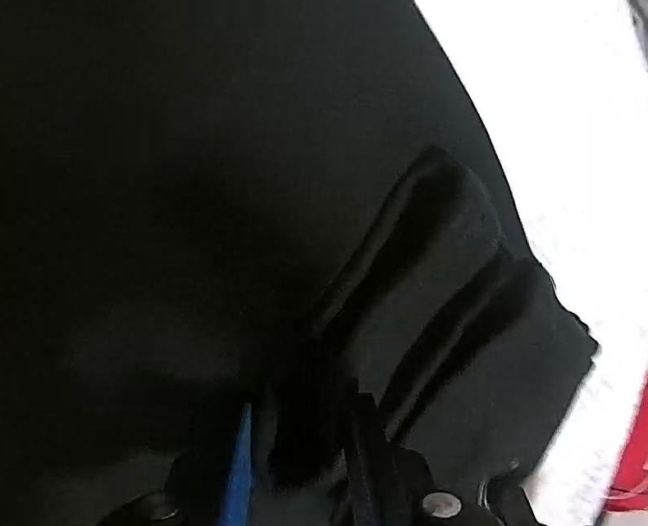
<question>Distance from camera: which is greater, point (x=147, y=289) or the black pants seen at (x=490, y=355)?
1. the black pants seen at (x=490, y=355)
2. point (x=147, y=289)</question>
<answer>1</answer>
<question>Point (x=207, y=401) is it farther from camera than point (x=481, y=474)?
1. Yes
2. No</question>
<answer>2</answer>
<question>whats closer to the camera point (x=199, y=292) or point (x=534, y=346)
1. point (x=534, y=346)
2. point (x=199, y=292)</question>
<answer>2</answer>
<question>Judging from the image, how far is the black pants seen at (x=490, y=355) from point (x=481, y=474)?
1. 0.439 m
2. 0.113 m
3. 0.222 m
4. 0.057 m</question>
<answer>4</answer>
<question>How far back from the lens is point (x=129, y=329)?
1. 0.187 m
2. 0.354 m
3. 0.671 m
4. 0.099 m</question>
<answer>4</answer>
<question>Camera-to-point (x=166, y=4) range?
1. 0.056 m
2. 0.035 m
3. 0.022 m
4. 0.091 m</question>
<answer>4</answer>
<question>Between point (x=166, y=4) and point (x=534, y=346), what's the distance?
1. 0.085 m
2. 0.156 m</question>
<answer>2</answer>
